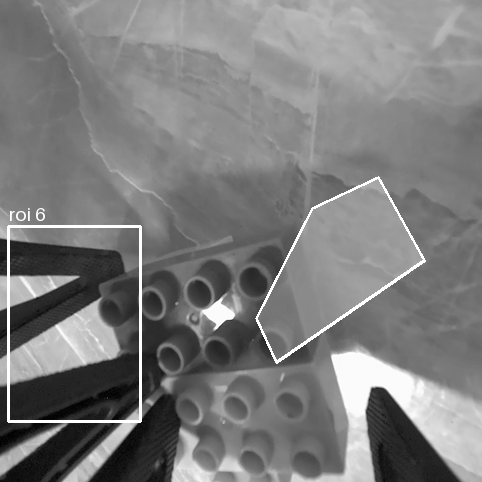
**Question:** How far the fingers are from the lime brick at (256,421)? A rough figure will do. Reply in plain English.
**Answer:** approx 1 centimetre

